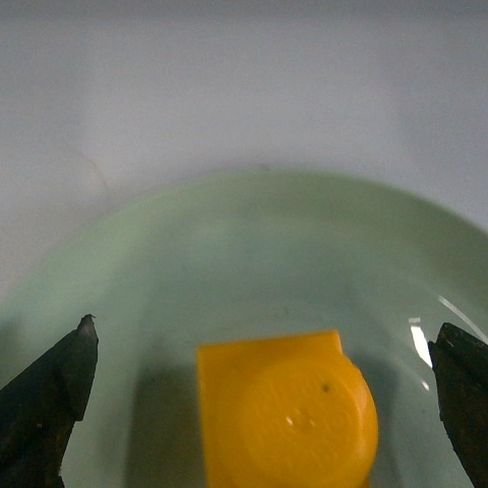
To be level with the pale green plate near 258,253, the gripper must still advance 0.04m.
The distance from the fingertips to the orange-yellow block near 290,414 is 0.02m.
